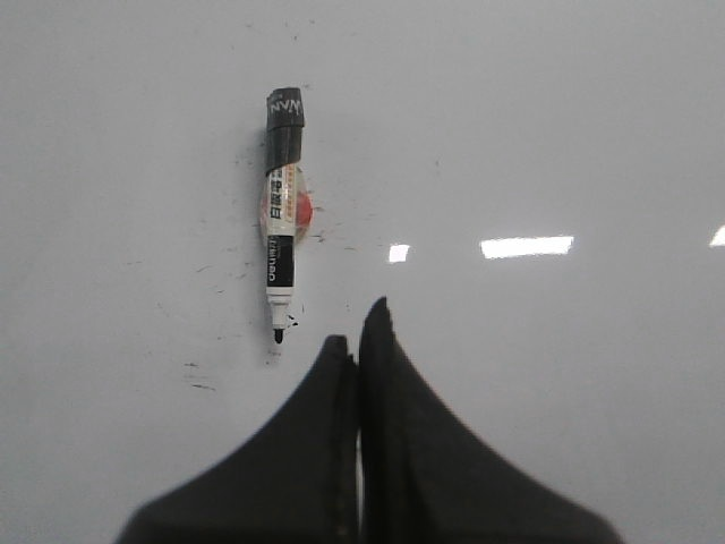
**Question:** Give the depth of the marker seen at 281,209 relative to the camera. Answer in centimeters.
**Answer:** roughly 29.7 centimeters

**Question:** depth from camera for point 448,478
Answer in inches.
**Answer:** roughly 2.6 inches

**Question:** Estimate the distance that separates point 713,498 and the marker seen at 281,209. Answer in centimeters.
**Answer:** roughly 27.6 centimeters

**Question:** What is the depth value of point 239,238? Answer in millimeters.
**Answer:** roughly 321 millimeters

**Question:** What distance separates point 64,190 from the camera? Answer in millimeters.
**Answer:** roughly 323 millimeters

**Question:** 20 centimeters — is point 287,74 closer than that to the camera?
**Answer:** nope

